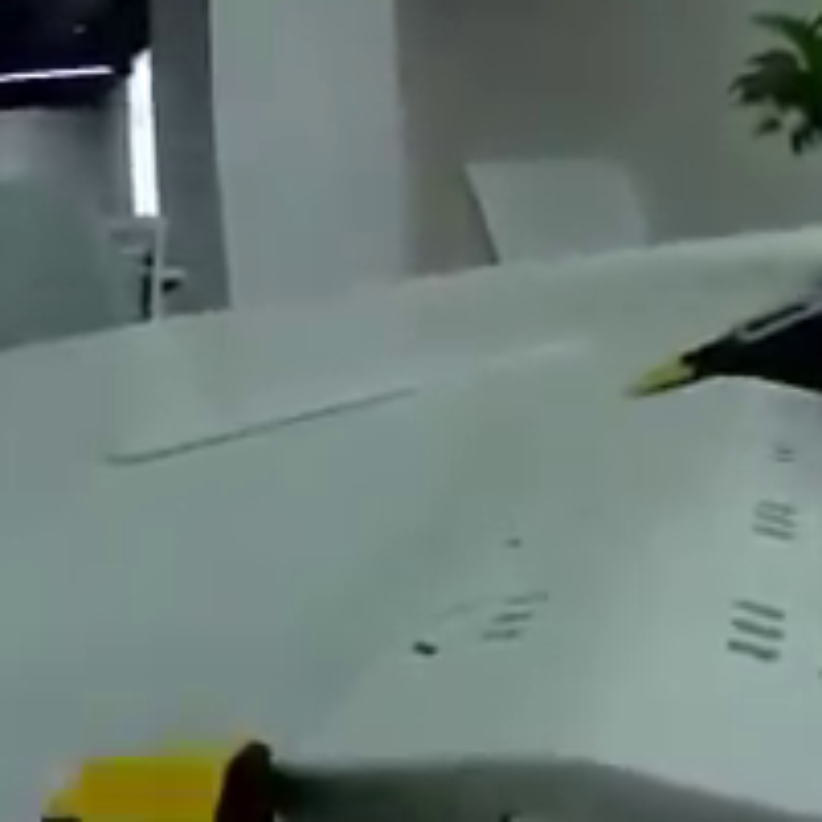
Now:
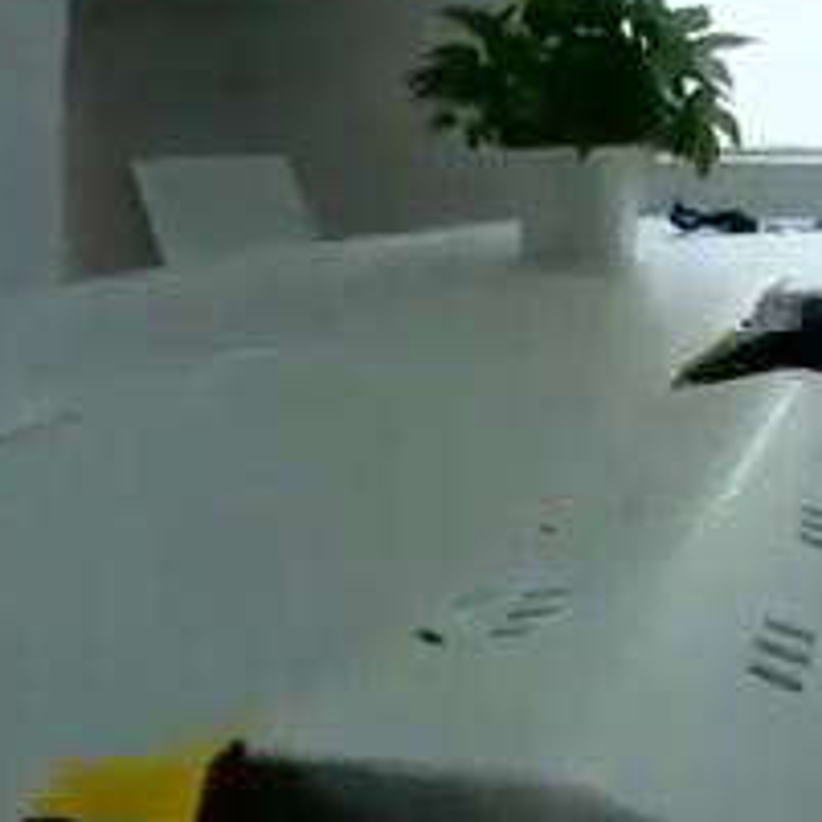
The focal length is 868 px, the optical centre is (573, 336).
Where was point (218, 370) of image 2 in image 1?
[528, 360]
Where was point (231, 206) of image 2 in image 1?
[565, 209]
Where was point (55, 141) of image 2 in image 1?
[390, 145]
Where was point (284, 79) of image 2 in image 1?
[617, 85]
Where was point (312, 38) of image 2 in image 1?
[643, 45]
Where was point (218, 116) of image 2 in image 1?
[554, 121]
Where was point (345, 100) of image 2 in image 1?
[679, 105]
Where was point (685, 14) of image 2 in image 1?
out of view
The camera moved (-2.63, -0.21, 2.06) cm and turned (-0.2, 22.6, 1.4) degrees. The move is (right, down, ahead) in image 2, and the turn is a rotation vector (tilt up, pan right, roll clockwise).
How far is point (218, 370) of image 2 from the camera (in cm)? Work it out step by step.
Match in image 1: (528, 360)
Lens distortion: too large to triangulate
Depth by eye ~ 37.0 cm
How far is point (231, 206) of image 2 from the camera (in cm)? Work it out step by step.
Match in image 1: (565, 209)
Lens distortion: too large to triangulate
Depth by eye ~ 147.4 cm
